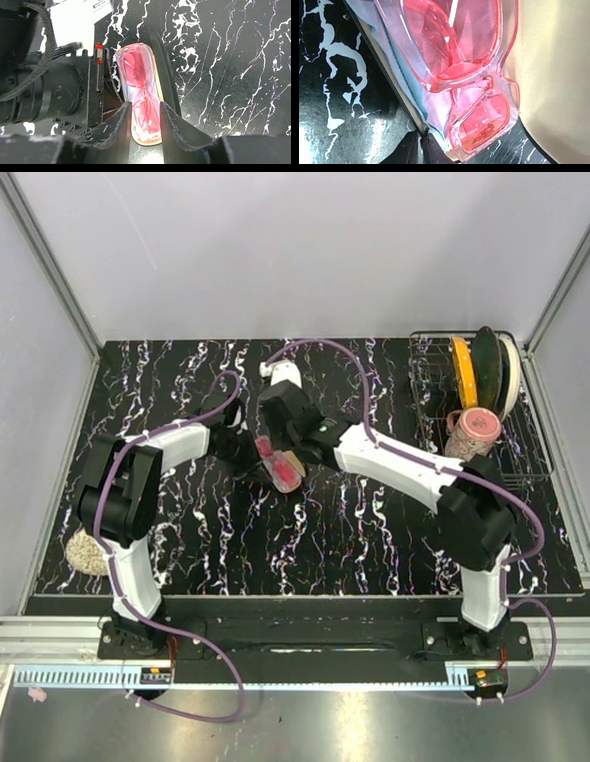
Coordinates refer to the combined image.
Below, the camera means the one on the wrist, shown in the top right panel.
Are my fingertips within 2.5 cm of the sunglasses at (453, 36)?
no

